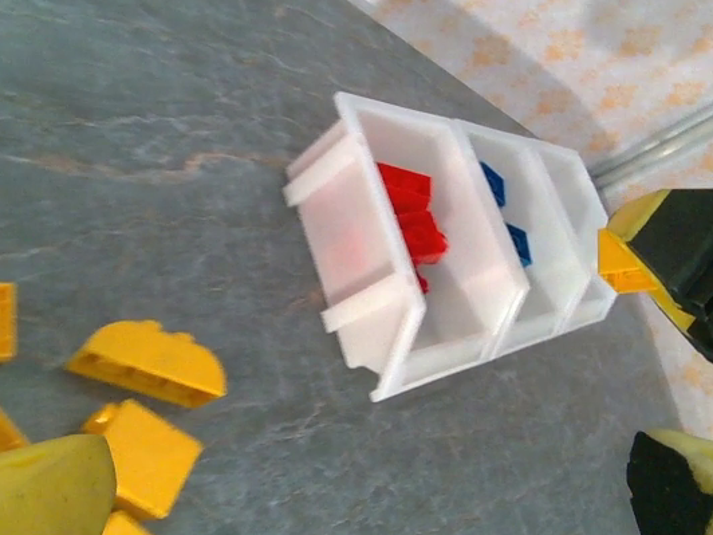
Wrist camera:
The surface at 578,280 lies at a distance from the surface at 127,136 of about 366 mm.
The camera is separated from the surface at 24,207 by 249 mm.
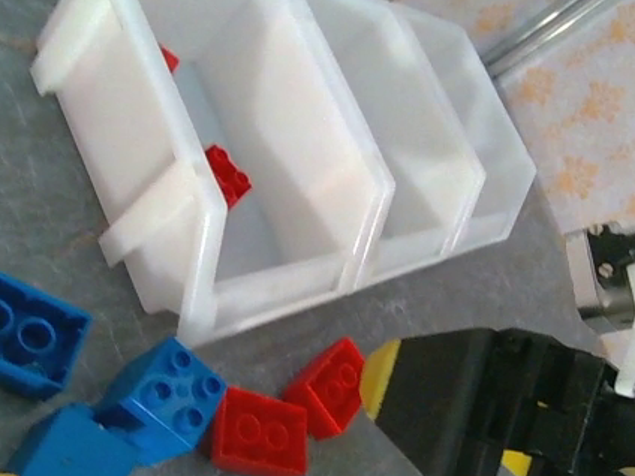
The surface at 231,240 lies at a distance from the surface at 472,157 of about 182 mm.
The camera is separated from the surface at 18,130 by 266 mm.
